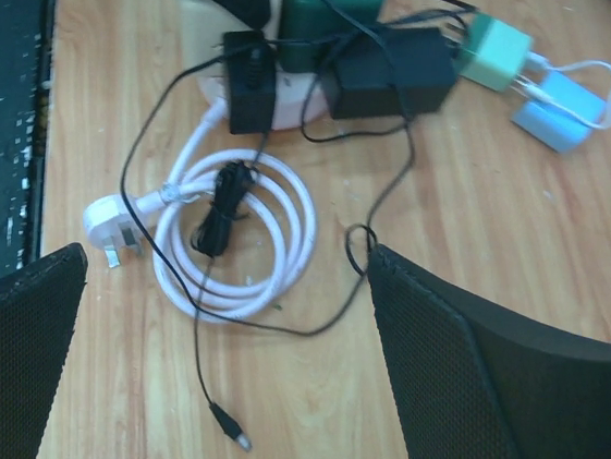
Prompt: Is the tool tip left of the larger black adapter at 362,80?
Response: yes

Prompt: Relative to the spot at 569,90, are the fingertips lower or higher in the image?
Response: lower

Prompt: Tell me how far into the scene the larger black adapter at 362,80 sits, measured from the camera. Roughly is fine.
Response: 26 centimeters

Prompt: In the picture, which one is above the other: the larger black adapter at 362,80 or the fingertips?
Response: the larger black adapter at 362,80

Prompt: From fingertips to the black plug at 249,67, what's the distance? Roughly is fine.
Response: 14 centimeters

